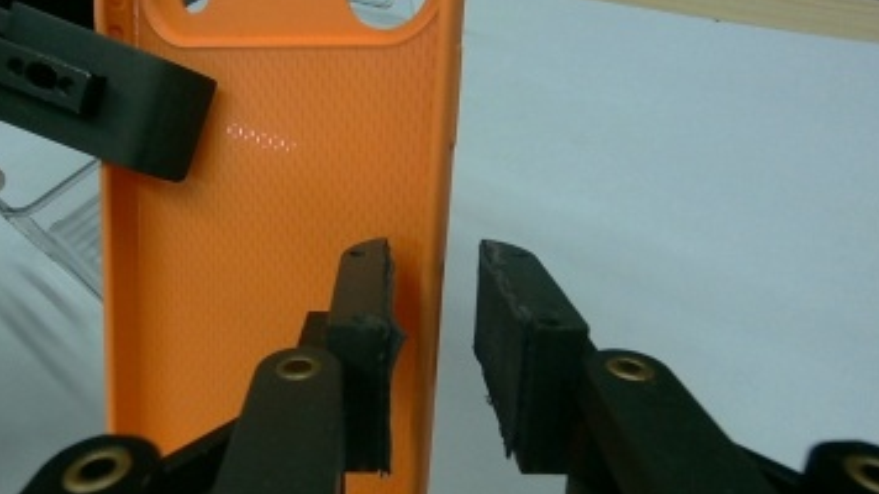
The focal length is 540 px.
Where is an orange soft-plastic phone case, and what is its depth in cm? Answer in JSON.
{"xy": [319, 176], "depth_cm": 9.8}
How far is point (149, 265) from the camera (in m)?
0.106
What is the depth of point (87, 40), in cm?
10.2
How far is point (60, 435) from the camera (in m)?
0.223
